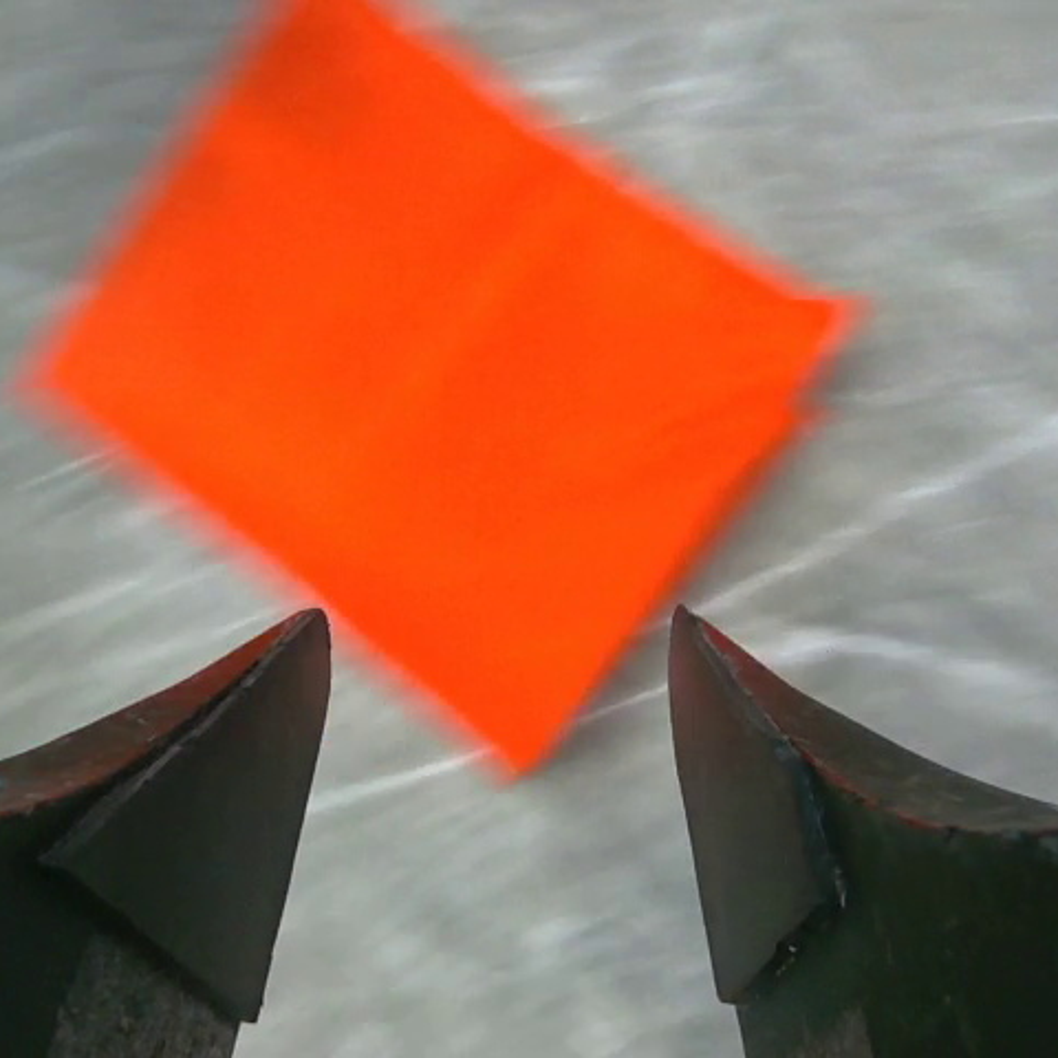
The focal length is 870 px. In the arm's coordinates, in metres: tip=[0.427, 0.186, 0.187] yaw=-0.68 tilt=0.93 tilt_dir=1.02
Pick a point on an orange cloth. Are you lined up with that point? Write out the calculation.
Orange cloth: pixel (448, 369)
Where the gripper would land, going straight down: (595, 598)
Error right in the image ≈ -0.053 m
Error up in the image ≈ 0.082 m
Image right, in the arm's axes = (cos(yaw), sin(yaw)) = (cos(-0.68), sin(-0.68)) = (0.778, -0.629)
Image up, in the arm's axes = (-sin(yaw), cos(yaw)) = (0.629, 0.778)
Move = error right * image right + error up * image up = -0.053 * (0.778, -0.629) + 0.082 * (0.629, 0.778) = (0.010, 0.097) m
Goal = tip + move = (0.427, 0.186) + (0.010, 0.097) = (0.437, 0.283) m
Distance to move = sqrt(0.010^2 + 0.097^2) = 0.098 m
Lined up (within 0.02 m)? 0.098 >= 0.02, so no
